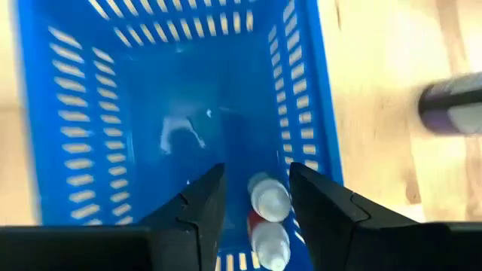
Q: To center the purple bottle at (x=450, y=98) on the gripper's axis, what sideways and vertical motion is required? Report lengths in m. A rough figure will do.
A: 0.10 metres to the right / 0.03 metres up
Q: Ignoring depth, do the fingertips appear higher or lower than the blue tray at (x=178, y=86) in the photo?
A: lower
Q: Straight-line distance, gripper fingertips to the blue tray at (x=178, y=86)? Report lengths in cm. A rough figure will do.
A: roughly 8 centimetres
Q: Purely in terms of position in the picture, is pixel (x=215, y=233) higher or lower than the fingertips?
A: lower
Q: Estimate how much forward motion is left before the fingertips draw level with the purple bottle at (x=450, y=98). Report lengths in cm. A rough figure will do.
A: roughly 3 centimetres
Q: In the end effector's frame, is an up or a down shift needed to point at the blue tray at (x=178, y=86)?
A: up
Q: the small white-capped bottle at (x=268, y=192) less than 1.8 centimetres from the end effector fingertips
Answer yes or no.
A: yes
